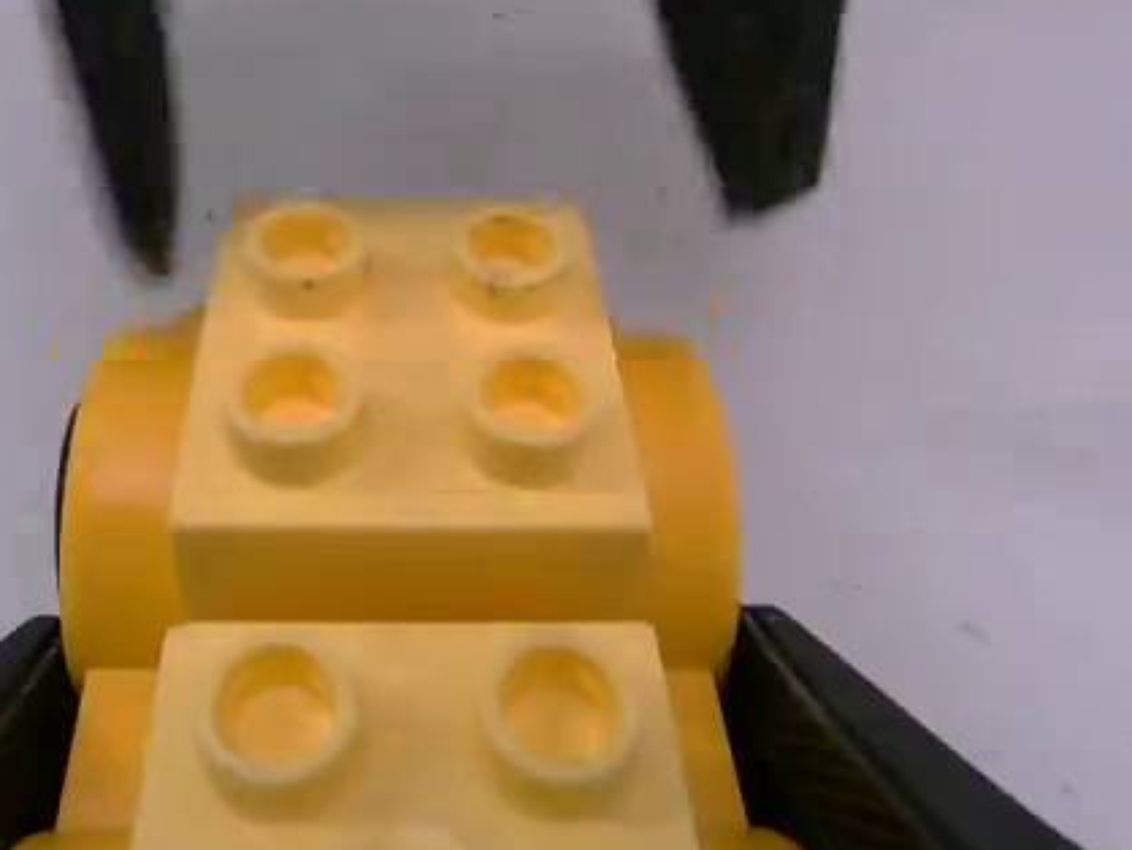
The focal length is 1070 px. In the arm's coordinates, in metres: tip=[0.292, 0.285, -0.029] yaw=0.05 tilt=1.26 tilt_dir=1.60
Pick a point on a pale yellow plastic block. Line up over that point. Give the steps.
Pale yellow plastic block: at (342, 772)
Going straight down, the gripper lands at: (417, 675)
Offset right in the picture ≈ -0.006 m
Offset up in the picture ≈ -0.020 m
Picture right, in the arm's axes = (cos(yaw), sin(yaw)) = (cos(0.05), sin(0.05)) = (0.999, 0.050)
Picture up, in the arm's axes = (-sin(yaw), cos(yaw)) = (-0.050, 0.999)
Move = offset right × picture right + offset up × picture up = -0.006 × (0.999, 0.050) + (-0.020) × (-0.050, 0.999) = (-0.005, -0.020) m
New position = tip + move = (0.292, 0.285) + (-0.005, -0.020) = (0.287, 0.265) m
Length of the move = √((-0.005)² + (-0.020)²) = 0.021 m
Lined up already (within 0.02 m)? 0.021 ≥ 0.02, so no
